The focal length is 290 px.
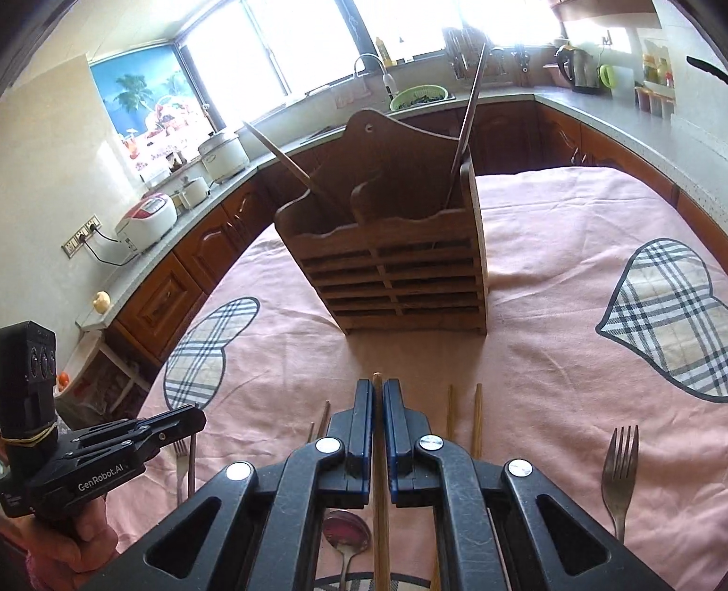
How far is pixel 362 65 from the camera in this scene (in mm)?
1427

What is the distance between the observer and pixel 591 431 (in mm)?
133

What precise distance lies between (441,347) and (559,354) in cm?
10.0

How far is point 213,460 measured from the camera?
0.735 feet

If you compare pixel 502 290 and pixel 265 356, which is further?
pixel 265 356

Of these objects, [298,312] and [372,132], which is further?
[298,312]

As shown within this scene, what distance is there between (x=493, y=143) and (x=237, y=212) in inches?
48.99

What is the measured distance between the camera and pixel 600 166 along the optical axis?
52.3cm

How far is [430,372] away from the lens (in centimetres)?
22.3

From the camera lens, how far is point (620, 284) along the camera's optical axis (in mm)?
198

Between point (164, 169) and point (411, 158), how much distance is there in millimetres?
1905

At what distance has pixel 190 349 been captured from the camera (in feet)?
1.252

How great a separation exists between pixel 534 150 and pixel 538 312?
1.206 meters

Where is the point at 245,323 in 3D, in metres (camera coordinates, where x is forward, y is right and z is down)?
(0.375, -0.164, 0.037)

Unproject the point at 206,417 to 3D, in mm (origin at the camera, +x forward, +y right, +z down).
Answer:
(269, -177, 133)

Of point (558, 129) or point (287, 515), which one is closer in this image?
point (287, 515)

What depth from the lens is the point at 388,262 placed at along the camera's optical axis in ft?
0.688

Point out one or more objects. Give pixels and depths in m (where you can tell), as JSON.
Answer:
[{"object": "spoon", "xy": [346, 536], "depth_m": 0.137}, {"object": "wooden chopstick", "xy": [380, 527]}]
